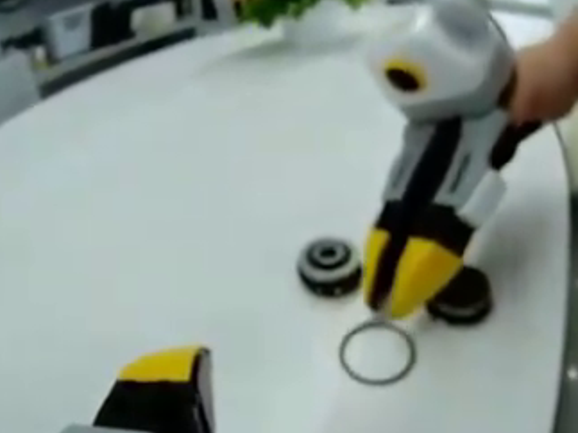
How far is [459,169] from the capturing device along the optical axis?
194 mm

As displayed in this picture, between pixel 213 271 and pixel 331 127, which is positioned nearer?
pixel 213 271

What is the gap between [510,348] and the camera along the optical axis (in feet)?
0.619

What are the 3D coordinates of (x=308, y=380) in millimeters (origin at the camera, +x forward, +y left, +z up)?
(204, -7, -93)

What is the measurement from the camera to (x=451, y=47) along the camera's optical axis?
0.173 metres

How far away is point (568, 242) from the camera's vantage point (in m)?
0.241

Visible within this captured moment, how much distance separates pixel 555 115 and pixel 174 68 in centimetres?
87.2

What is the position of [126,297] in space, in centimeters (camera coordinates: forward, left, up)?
(27.5, 12.9, -6.4)

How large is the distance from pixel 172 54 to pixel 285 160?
839 millimetres

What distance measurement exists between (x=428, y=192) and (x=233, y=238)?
16.3cm

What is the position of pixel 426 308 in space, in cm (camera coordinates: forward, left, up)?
(22.1, -8.3, -5.9)

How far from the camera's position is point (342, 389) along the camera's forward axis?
0.195 m

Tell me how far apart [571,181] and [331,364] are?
0.305 metres

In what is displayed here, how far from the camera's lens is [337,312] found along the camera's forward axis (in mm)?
239

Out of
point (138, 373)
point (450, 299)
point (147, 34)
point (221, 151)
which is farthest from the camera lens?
point (147, 34)

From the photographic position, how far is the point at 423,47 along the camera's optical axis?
6.89 inches

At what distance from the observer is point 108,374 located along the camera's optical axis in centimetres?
21.9

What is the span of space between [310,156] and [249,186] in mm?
79

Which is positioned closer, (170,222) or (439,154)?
(439,154)

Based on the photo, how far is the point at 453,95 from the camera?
18.7 centimetres

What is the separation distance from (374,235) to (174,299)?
0.151m

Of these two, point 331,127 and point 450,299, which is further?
point 331,127

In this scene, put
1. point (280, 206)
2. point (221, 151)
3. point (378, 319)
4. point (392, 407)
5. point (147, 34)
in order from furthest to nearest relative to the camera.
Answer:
point (147, 34)
point (221, 151)
point (280, 206)
point (378, 319)
point (392, 407)
